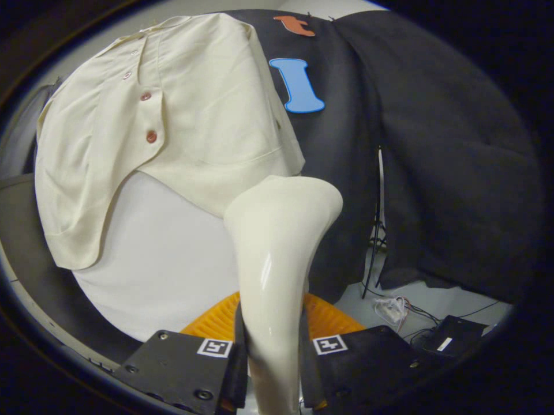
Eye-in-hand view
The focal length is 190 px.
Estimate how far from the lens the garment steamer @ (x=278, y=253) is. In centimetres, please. 10.8 cm
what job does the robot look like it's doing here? It seems to be steaming a button-up garment with a handheld steamer.
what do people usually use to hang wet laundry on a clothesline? Clothespins
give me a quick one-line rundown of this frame A gripper holds a glossy off-white handheld tool in front of a cream buttoned garment on a white surface, with black cloth behind and cables on the floor to the right.
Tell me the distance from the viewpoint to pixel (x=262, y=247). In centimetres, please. 11.1 cm
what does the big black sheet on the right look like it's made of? Fabric
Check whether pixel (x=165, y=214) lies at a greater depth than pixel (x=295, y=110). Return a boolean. False
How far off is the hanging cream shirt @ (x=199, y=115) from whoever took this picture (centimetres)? 18.7 cm
